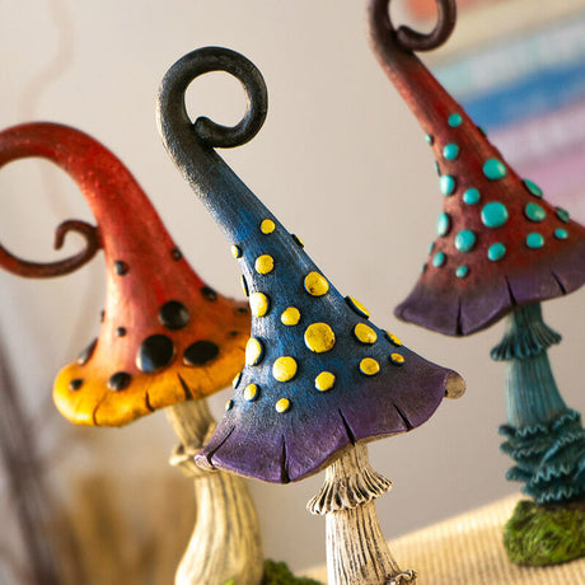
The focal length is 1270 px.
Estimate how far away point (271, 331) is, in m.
0.369
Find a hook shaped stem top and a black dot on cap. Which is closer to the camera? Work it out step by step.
Hook shaped stem top: at (205, 125), depth ~ 36.5 cm
Black dot on cap: at (154, 354), depth ~ 42.0 cm
Compare the depths: 36.5 < 42.0
Closer to the camera: hook shaped stem top
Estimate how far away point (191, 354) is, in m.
0.419
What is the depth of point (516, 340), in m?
0.457
